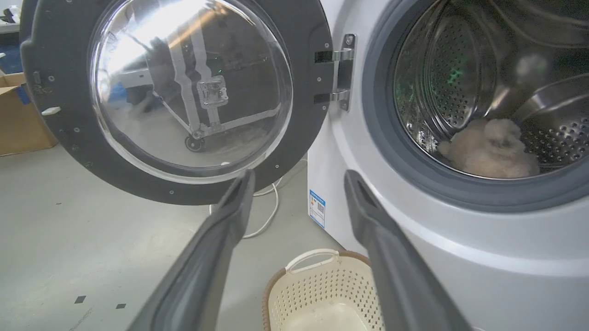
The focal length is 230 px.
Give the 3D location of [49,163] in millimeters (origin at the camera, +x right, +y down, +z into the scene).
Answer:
(-1359, -5, 1185)

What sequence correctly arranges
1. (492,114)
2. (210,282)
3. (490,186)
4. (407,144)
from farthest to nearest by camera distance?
(492,114), (407,144), (490,186), (210,282)

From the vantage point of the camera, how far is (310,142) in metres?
0.465

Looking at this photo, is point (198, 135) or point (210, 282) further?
point (198, 135)

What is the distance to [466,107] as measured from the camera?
0.604 meters

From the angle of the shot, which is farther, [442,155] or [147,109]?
[442,155]

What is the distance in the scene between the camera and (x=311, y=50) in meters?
0.377

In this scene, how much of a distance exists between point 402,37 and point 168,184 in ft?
1.557

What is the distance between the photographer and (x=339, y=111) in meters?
0.480

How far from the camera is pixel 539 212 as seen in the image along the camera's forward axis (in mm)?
261

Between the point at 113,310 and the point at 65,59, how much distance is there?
0.578m

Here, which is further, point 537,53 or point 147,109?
point 537,53

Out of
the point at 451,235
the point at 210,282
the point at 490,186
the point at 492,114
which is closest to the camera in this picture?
the point at 210,282

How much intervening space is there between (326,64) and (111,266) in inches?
31.33

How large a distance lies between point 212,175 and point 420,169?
1.206 ft

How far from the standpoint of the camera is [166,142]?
13.97 inches

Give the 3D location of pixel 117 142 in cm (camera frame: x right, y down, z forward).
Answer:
(-27.0, -3.4, 33.9)

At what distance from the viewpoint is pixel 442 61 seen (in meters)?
0.606

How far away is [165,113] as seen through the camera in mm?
336

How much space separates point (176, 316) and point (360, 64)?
441 millimetres

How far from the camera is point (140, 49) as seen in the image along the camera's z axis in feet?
0.965

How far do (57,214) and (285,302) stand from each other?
97.4 cm

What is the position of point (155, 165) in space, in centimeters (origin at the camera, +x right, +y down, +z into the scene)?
(-22.3, 0.2, 36.2)
